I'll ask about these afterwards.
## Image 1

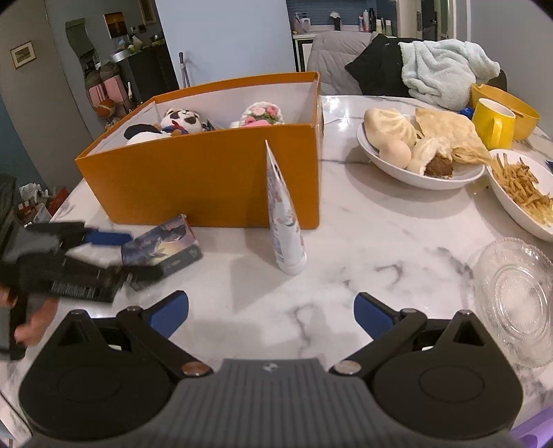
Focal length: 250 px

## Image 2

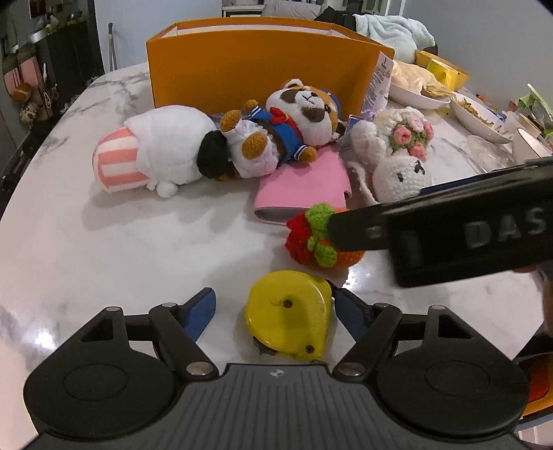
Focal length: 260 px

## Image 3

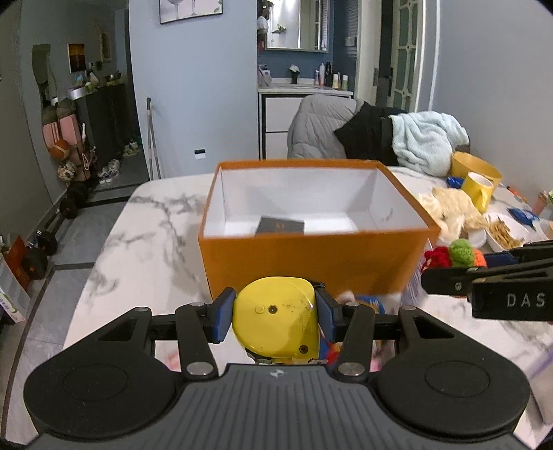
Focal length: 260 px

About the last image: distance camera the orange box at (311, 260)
10.3 inches.
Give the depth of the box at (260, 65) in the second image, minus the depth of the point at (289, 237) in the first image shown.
1.4 inches.
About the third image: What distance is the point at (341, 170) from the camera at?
15.7 inches.
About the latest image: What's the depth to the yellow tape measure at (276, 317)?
4.7 inches.
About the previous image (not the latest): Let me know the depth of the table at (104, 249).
6.2 inches.
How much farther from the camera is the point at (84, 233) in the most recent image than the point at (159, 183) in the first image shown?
41.1 inches.
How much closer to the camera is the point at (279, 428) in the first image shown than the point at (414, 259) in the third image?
8.9 inches.
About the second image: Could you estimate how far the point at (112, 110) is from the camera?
11.7 inches.
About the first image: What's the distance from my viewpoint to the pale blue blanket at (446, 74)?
16.5 inches.
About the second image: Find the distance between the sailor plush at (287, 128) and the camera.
7.7 inches.
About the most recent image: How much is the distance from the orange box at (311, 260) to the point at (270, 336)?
6.0 inches.
